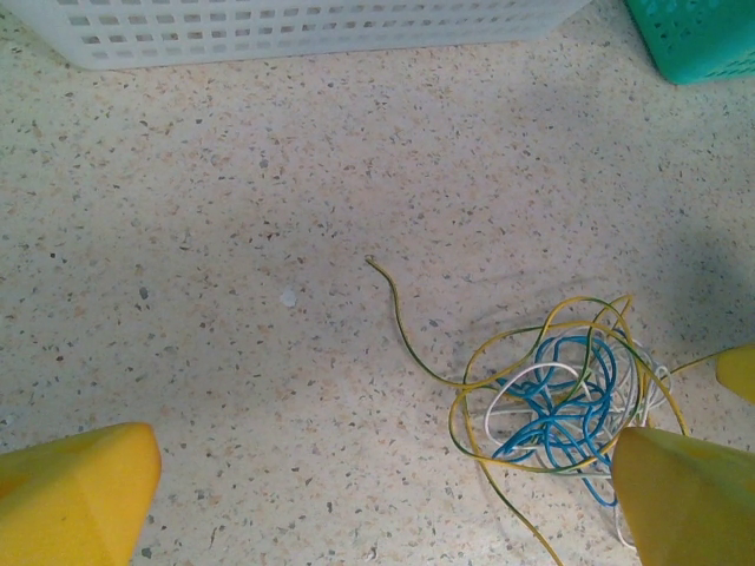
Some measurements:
Question: Is the white basket near column 98, row 34 found on the right side of the jaws from the camera's view?
Answer: no

Question: The distance from the gripper fingertips to the teal basket near column 701, row 40 is what?
Answer: 0.33 m

Question: Compute the distance along the gripper's forward axis from the finger tips to the white basket near column 98, row 34.
Answer: 0.15 m

Question: How far vertically does the white basket near column 98, row 34 sit from the gripper's forward line, in the gripper's own frame?
Answer: up by 0.08 m

